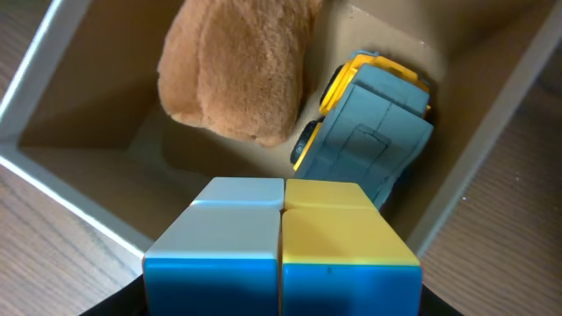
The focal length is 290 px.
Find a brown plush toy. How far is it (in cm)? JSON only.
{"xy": [231, 82], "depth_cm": 13.3}
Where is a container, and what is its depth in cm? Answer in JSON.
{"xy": [121, 163], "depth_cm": 19.7}
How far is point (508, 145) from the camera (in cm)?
19.8
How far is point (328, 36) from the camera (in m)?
0.206
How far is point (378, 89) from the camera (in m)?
0.138
